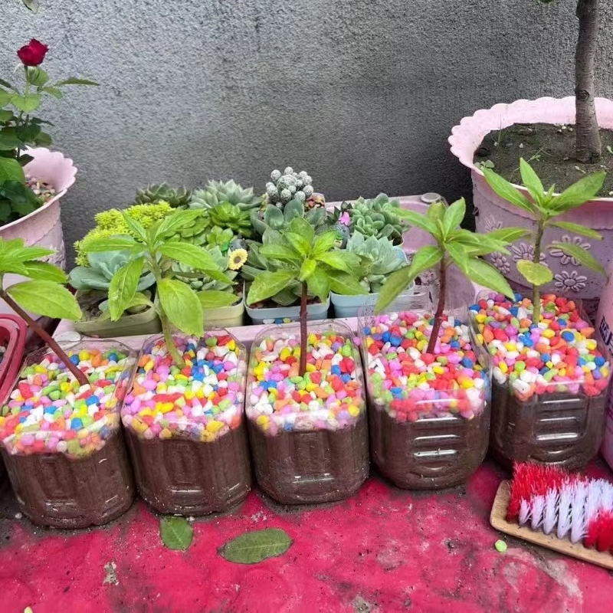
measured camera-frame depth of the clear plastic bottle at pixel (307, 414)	79.2 centimeters
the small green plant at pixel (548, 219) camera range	82.4 centimeters
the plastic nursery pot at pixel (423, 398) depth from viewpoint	79.6 centimeters
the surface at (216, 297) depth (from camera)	82.4 centimeters
